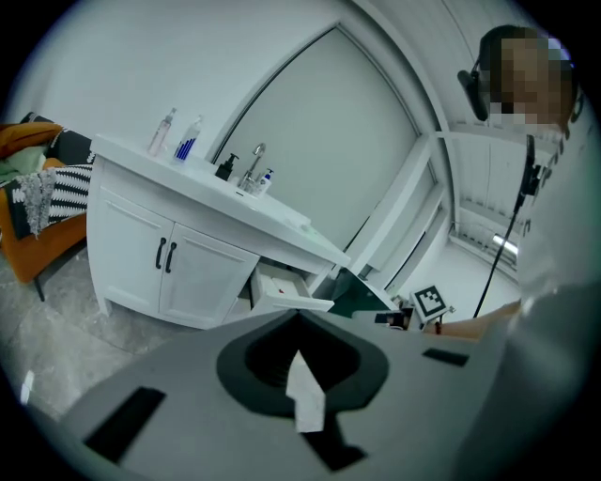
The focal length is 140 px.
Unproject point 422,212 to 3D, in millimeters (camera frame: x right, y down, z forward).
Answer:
(2050, -484, 1919)

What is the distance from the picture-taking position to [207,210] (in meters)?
0.356

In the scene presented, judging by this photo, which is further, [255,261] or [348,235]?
[348,235]

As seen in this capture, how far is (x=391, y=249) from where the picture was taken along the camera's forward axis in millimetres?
2048

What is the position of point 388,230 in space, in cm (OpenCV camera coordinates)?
(103.8, -12.9, 150.4)

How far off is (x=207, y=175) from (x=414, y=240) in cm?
267.6

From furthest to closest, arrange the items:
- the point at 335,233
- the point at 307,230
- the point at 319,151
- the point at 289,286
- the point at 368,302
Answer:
the point at 335,233 > the point at 319,151 > the point at 368,302 > the point at 307,230 > the point at 289,286

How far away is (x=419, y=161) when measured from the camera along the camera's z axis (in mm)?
1237

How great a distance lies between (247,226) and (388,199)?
1.614 meters

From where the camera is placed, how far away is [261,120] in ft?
2.529

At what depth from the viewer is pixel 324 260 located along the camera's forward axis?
0.616 m

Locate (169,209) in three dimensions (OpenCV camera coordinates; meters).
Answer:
(-0.365, -0.091, 0.308)

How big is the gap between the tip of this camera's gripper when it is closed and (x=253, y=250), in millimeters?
396

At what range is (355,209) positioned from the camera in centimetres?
142.4

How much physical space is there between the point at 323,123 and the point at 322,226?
2.981 feet

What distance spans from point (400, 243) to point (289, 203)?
2031 millimetres

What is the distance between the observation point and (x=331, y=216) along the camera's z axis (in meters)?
1.352

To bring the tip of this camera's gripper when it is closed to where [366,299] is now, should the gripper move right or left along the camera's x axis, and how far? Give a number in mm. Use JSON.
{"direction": "right", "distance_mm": 451}

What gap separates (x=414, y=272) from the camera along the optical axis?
2.514m

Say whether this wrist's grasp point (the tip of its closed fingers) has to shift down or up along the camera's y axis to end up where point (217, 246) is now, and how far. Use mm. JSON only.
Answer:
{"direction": "up", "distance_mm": 37}

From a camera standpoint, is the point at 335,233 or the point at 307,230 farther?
the point at 335,233

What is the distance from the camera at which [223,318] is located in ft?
1.802

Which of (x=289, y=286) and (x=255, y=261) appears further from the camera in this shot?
(x=289, y=286)

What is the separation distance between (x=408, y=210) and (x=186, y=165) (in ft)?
8.248

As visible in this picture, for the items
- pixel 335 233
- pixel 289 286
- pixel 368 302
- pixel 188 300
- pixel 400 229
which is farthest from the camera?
pixel 400 229

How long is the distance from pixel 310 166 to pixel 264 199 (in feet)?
1.676

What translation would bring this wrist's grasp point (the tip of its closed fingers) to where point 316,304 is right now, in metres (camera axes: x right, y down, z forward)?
(0.052, 0.172, 0.365)
